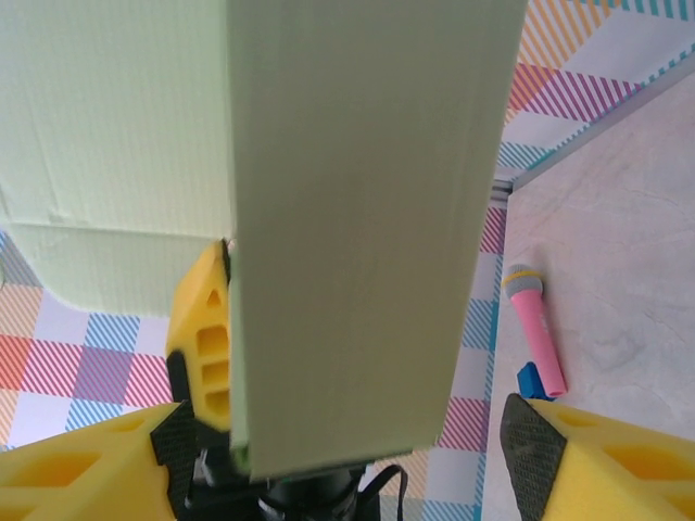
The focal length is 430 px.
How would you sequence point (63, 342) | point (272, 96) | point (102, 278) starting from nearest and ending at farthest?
1. point (272, 96)
2. point (102, 278)
3. point (63, 342)

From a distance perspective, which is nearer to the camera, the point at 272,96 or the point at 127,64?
the point at 272,96

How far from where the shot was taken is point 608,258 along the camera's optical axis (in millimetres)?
440

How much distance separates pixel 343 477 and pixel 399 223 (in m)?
0.16

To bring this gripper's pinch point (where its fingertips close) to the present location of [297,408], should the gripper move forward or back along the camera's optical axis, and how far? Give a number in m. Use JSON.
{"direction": "back", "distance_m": 0.023}

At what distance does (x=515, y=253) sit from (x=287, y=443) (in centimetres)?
66.2

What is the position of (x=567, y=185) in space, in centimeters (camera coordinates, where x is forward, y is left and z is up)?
(54.2, -28.8, 9.9)

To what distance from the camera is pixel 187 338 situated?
0.454 feet

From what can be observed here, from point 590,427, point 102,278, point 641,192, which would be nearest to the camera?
point 590,427

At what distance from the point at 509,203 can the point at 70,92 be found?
685 mm

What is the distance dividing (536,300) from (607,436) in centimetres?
51.0

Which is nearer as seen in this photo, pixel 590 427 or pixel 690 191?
pixel 590 427

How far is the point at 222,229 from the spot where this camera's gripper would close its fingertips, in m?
0.10

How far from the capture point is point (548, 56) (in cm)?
42.4

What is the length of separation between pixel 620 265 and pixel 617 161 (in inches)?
4.51

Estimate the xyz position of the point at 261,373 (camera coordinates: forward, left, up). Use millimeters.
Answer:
(64, 12, -17)

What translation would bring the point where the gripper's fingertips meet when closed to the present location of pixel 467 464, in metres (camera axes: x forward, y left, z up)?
(0.632, -0.212, -0.310)

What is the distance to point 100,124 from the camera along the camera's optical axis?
0.15 meters

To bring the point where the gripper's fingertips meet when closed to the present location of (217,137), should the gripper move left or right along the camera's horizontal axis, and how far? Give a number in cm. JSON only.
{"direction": "left", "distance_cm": 4.6}

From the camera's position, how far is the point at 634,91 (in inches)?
17.58

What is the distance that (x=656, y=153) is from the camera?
0.39 meters

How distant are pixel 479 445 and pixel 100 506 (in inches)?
30.52

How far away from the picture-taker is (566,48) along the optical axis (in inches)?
16.05

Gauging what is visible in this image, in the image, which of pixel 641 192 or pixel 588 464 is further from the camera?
pixel 641 192

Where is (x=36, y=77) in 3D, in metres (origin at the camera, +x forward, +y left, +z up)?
(0.148, 0.107, 0.065)

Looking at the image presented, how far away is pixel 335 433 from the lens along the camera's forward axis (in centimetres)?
7.4

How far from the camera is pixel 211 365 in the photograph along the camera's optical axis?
0.470 ft
